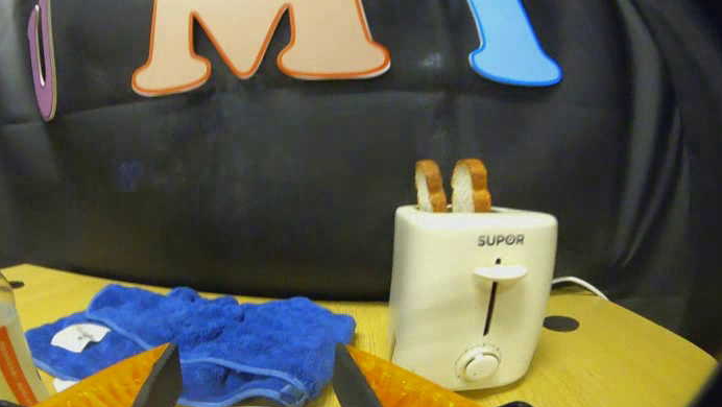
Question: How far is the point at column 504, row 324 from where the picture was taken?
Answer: Maybe 8.9 in.

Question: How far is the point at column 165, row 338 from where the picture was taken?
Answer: Maybe 10.1 in.

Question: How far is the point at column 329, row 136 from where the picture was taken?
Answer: Maybe 17.3 in.

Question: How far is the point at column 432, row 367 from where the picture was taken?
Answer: Maybe 9.5 in.

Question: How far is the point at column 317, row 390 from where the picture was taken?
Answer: Maybe 8.8 in.

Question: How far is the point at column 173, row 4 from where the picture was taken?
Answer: Maybe 14.5 in.

